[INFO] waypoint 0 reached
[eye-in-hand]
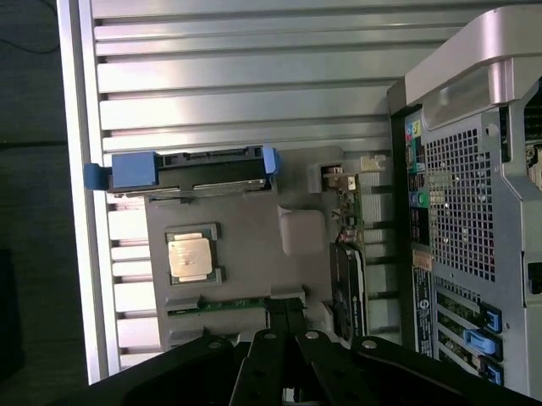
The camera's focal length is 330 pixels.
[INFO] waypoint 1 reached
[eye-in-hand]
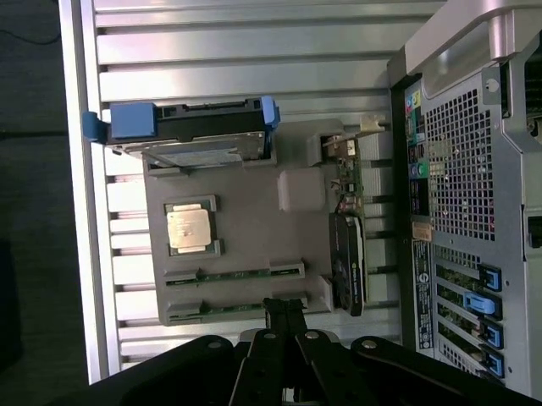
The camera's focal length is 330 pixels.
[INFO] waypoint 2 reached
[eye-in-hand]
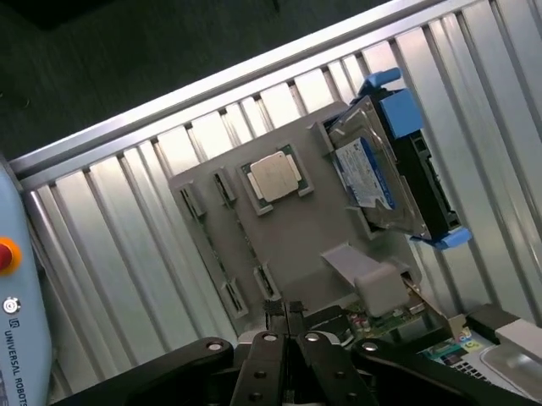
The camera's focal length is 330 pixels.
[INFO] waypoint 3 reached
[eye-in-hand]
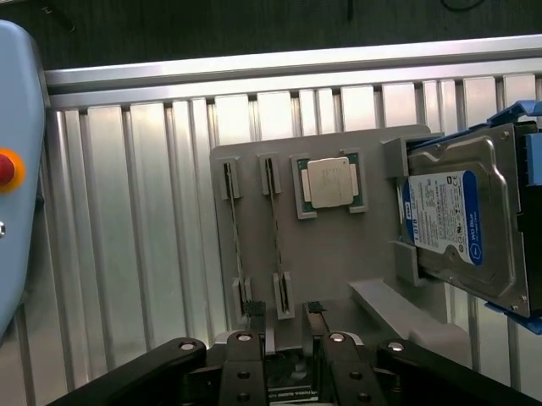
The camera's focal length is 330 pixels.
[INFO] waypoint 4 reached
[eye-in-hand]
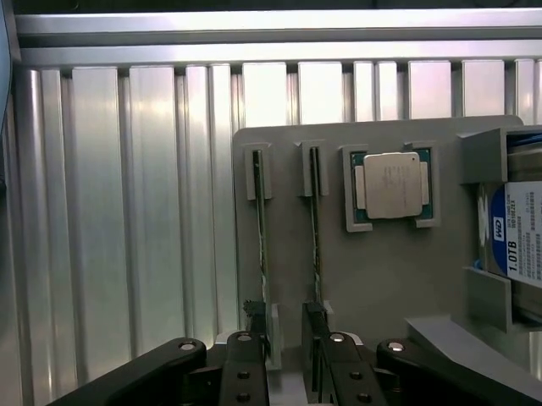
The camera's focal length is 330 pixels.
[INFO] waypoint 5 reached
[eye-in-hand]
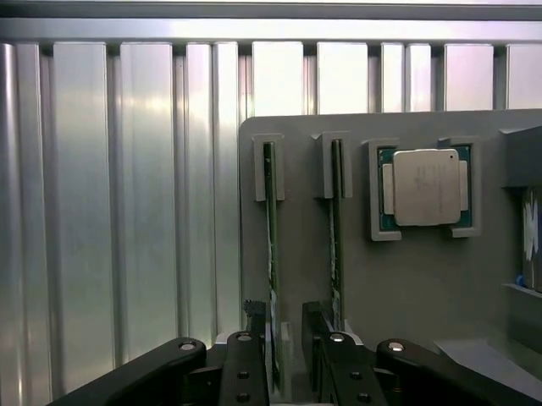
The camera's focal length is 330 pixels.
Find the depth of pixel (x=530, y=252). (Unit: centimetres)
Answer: About 19.2cm.
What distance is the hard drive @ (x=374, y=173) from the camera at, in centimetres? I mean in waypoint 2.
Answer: About 25.2cm.
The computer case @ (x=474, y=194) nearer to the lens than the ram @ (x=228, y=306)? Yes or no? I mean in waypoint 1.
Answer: Yes.
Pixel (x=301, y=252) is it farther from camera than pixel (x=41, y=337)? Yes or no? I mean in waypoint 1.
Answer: No.
